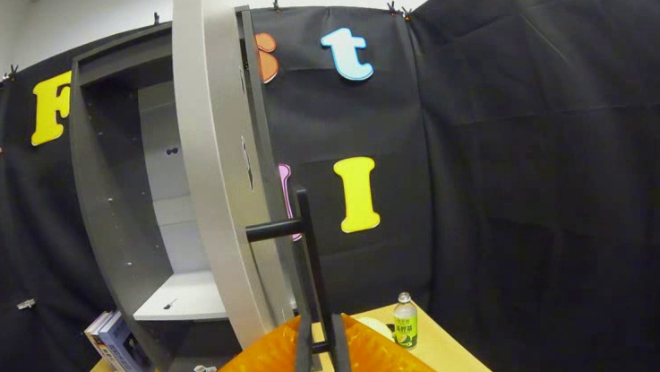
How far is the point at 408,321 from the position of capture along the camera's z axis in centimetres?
63.9

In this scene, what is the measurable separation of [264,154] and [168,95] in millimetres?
510

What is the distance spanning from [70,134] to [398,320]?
866 mm

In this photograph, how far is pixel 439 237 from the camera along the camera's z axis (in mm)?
1155

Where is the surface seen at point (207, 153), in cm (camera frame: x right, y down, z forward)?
(-5.3, -1.6, 12.0)

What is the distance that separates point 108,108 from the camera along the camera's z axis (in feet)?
1.700

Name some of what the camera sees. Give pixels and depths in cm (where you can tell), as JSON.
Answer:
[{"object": "black cloth wall", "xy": [544, 172], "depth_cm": 68.8}, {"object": "pale shelf", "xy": [182, 299], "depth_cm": 53.2}, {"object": "cabinet door", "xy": [208, 127]}, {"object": "small bottle", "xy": [406, 320], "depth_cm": 63.8}]

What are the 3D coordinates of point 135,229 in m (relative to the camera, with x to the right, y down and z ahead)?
(-0.453, 0.116, 0.572)

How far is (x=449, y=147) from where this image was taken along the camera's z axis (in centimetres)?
106.8

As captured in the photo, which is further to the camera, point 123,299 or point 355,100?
point 355,100

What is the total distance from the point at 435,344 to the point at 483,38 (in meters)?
1.090

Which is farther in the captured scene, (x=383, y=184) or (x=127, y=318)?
(x=383, y=184)

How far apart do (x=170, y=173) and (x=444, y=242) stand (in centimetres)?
104.8

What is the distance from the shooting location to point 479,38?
2.579 ft

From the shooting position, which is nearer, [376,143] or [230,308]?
[230,308]

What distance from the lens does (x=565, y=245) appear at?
627mm

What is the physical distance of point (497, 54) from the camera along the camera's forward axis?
2.428ft

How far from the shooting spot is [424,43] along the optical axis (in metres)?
1.063
